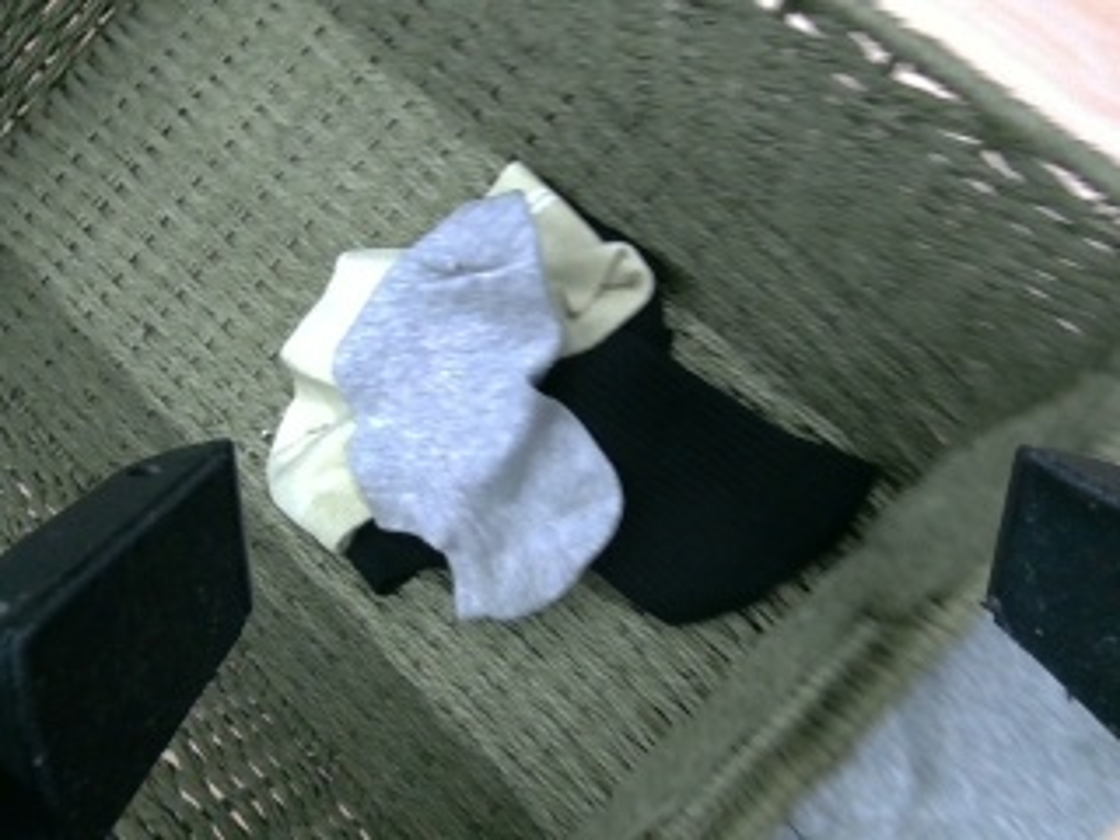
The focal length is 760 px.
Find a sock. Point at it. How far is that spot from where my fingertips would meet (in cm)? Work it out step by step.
Where the fingertips would meet: at (607, 478), depth ~ 11.2 cm
Sock: at (484, 477), depth ~ 22.5 cm
Ahead = object depth - fingertip depth = 22.5 - 11.2 = 11.3 cm
Right of the fingertips ~ -2.7 cm
Down from the fingertips ~ 0.8 cm
Total distance = sqrt(ahead**2 + right**2 + down**2) = sqrt(11.3**2 + (-2.7)**2 + 0.8**2) = 11.6 cm
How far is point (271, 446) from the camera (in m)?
0.293
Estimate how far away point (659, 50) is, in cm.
22.7
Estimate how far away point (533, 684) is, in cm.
26.4
